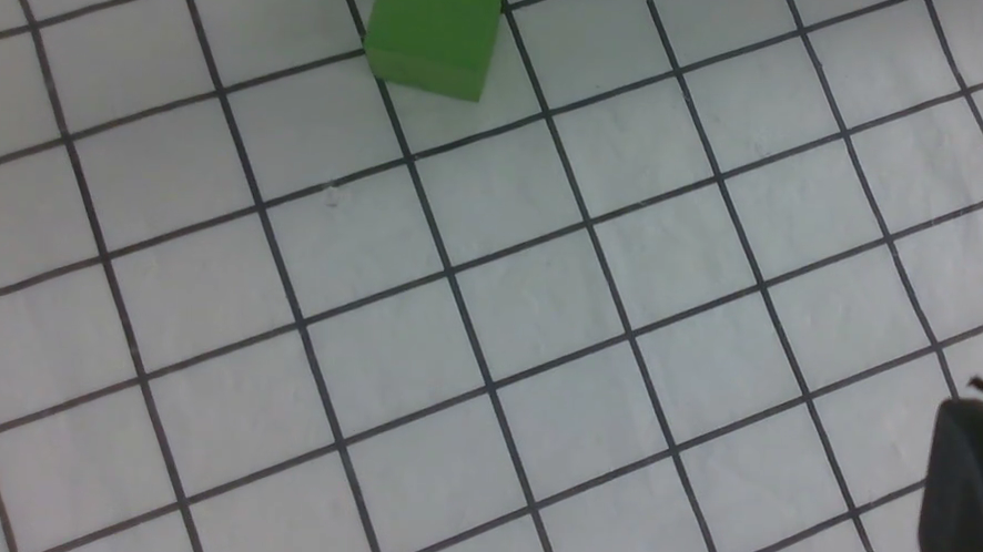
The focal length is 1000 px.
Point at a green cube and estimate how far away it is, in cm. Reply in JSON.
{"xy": [428, 41], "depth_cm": 30.5}
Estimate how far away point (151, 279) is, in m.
0.315
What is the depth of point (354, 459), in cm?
31.3
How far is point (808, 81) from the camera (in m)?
0.358
